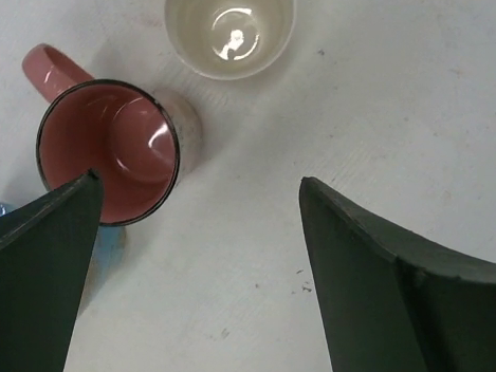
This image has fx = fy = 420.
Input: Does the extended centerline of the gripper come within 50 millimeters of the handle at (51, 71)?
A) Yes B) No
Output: B
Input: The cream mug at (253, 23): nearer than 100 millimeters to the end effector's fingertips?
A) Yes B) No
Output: B
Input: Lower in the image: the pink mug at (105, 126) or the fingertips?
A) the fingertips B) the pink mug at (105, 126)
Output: A
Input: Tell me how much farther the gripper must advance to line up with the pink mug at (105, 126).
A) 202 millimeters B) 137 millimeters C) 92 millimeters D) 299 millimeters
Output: B
